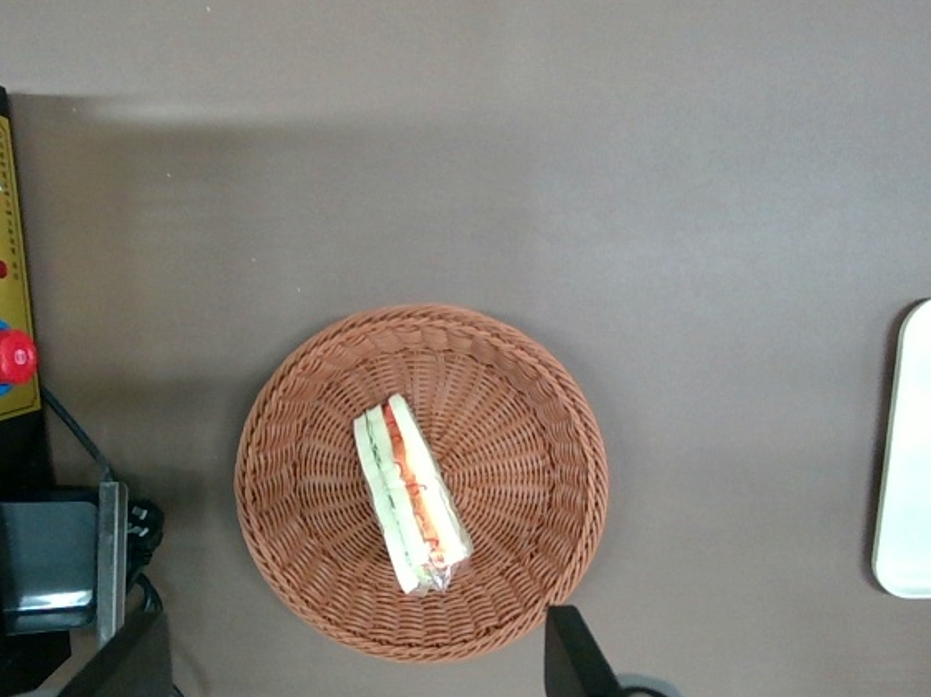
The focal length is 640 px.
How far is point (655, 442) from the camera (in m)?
0.554
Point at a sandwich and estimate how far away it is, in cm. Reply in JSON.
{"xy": [411, 495], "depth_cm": 46.8}
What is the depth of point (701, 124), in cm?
50.8
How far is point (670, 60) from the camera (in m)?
0.500
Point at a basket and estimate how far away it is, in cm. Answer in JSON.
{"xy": [525, 475], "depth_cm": 54.8}
